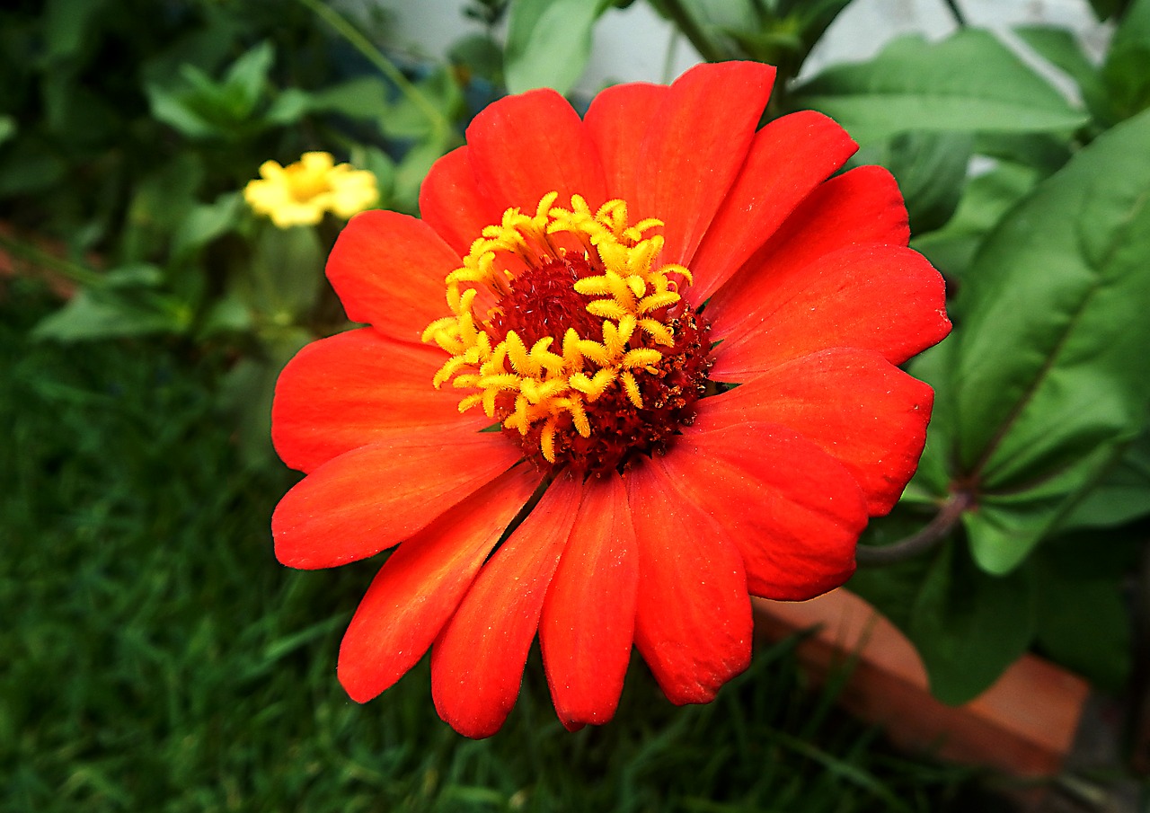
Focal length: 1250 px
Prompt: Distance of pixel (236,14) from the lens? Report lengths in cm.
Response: roughly 31.8 cm

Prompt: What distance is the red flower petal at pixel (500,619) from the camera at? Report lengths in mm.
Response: roughly 111 mm

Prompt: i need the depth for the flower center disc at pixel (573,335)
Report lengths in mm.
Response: roughly 120 mm

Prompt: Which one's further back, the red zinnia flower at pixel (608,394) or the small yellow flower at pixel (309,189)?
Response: the small yellow flower

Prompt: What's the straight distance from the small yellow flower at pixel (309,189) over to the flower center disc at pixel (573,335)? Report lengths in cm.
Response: roughly 13.6 cm

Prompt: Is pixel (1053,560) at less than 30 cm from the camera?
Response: yes

